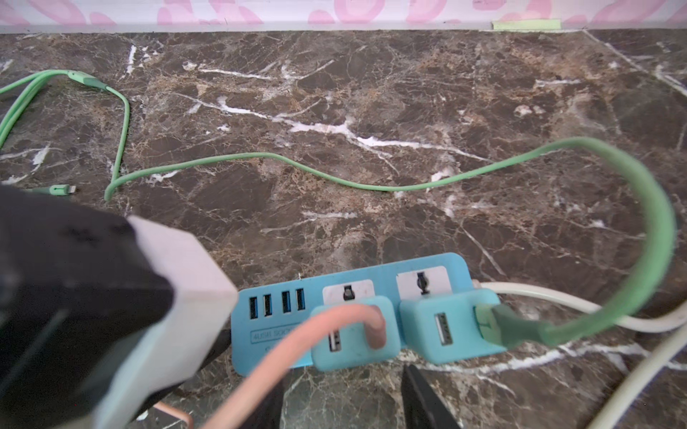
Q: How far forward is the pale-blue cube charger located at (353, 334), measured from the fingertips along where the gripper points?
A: About 0.011 m
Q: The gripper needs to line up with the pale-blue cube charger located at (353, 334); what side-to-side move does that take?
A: Right by 0.005 m
